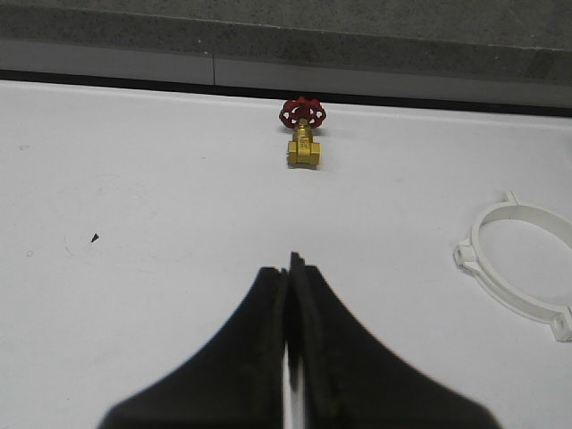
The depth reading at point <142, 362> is 31.9 cm.
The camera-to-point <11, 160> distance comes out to 44.5 cm.
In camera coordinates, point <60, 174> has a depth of 43.7 cm.
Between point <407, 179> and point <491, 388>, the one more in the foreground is point <491, 388>.
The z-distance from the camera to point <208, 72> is 53.6 cm.
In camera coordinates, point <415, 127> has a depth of 53.7 cm.
